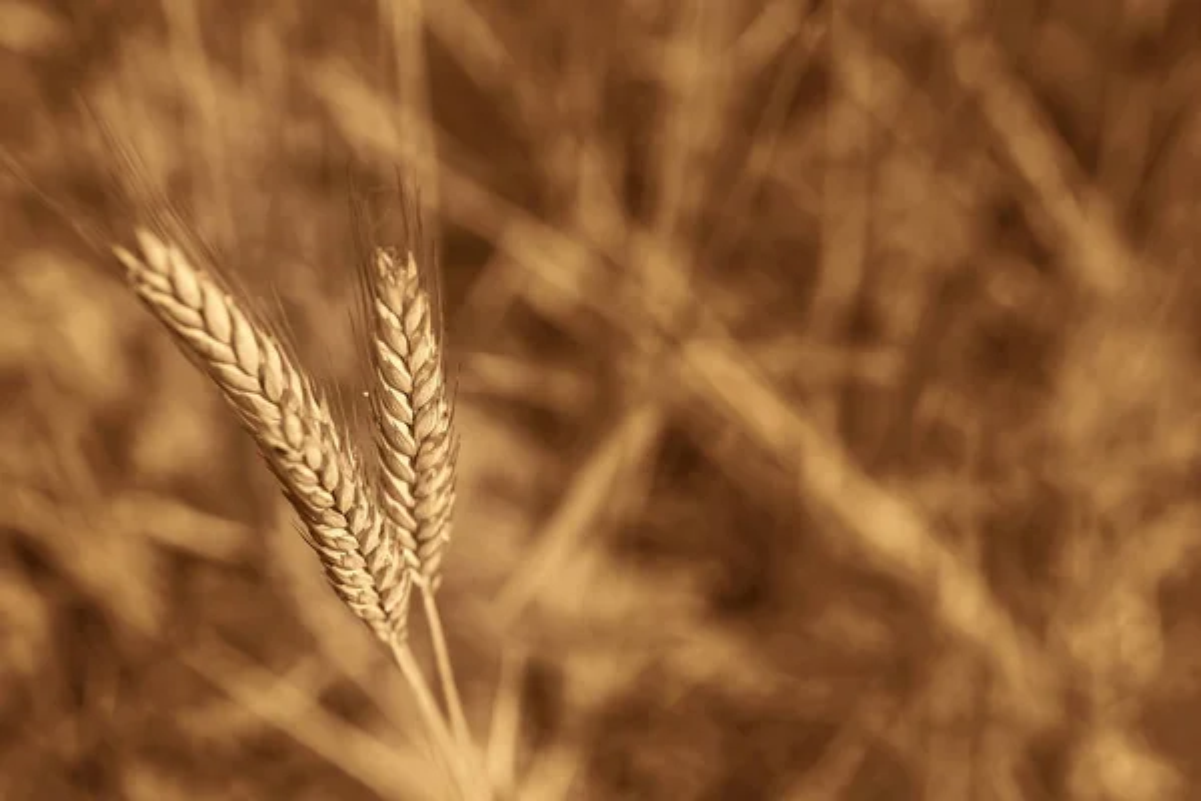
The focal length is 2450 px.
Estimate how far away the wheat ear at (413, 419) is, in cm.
44.1
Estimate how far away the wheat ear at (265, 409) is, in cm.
42.9
